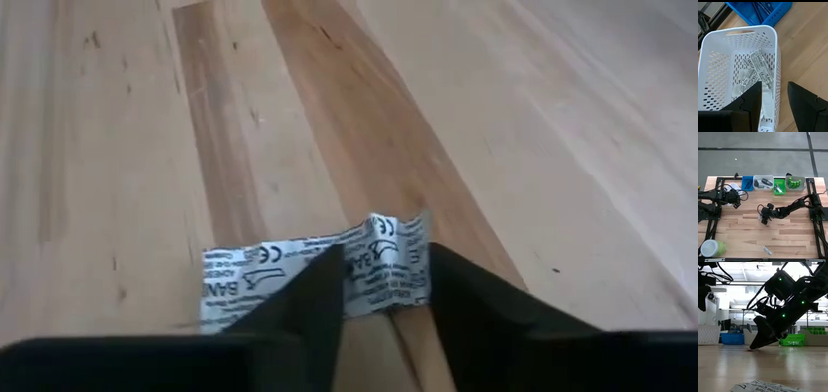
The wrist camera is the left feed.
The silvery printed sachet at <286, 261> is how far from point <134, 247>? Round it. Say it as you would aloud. five centimetres
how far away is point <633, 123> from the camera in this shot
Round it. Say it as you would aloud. thirteen centimetres
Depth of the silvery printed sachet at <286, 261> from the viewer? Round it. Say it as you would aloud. ten centimetres
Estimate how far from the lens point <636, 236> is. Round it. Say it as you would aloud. eleven centimetres
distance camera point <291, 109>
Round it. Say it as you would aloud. thirteen centimetres
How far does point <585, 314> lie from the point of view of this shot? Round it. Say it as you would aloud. ten centimetres
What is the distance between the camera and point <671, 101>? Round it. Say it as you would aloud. thirteen centimetres
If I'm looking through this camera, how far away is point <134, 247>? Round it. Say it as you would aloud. eleven centimetres
